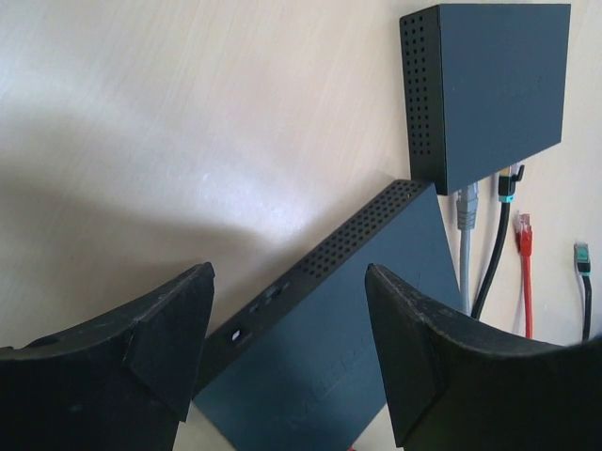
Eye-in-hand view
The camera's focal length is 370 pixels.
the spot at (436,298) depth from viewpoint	225 millimeters.
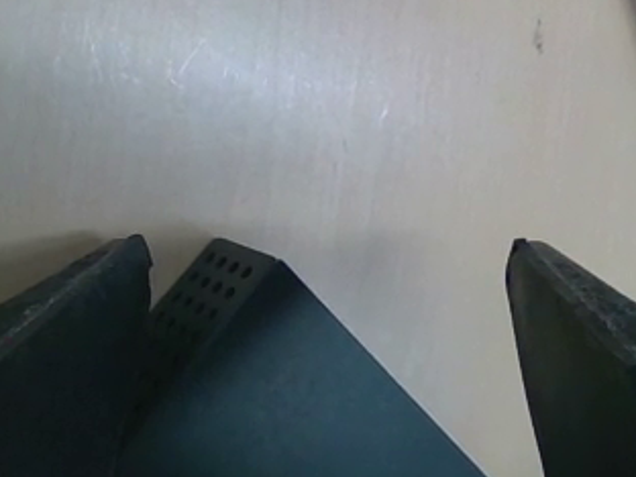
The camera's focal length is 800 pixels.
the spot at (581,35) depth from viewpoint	222 millimeters.
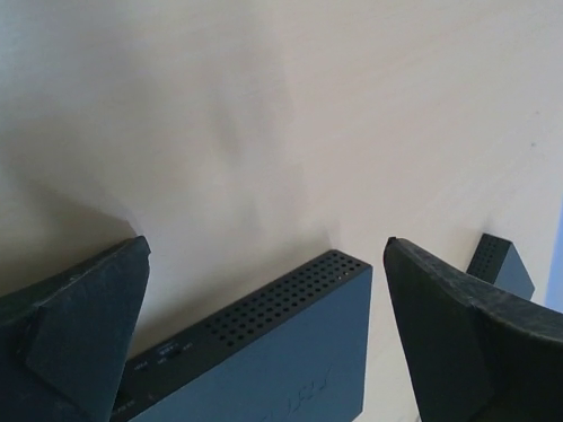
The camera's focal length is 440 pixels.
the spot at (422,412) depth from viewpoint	115 millimeters.
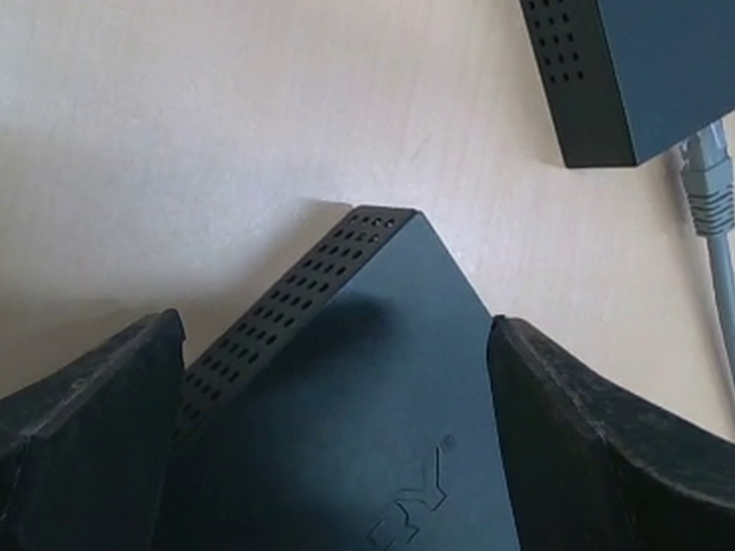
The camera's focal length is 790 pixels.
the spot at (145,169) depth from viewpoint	159 millimeters.
